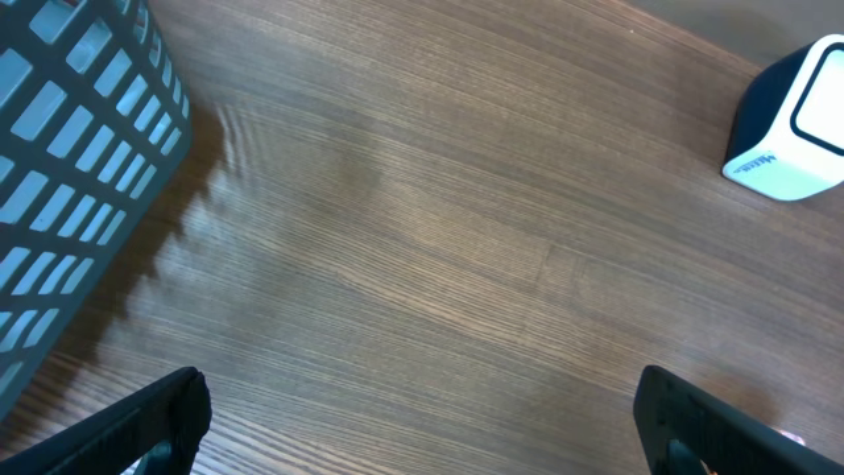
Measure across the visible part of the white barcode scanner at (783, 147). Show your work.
Actual size ≈ 13.1 cm
Opposite edges: (783, 60), (783, 199)
Size in the image = 199 − 60 = 139 px
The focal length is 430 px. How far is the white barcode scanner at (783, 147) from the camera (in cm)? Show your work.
Distance from the camera = focal length × actual size / size in the image = 430 × 13.1 / 139 = 40.5 cm
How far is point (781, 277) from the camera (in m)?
0.416
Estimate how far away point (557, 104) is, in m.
0.410
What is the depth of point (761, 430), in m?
0.065
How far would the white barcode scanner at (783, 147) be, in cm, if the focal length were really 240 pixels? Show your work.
Distance from the camera = focal length × actual size / size in the image = 240 × 13.1 / 139 = 22.6 cm
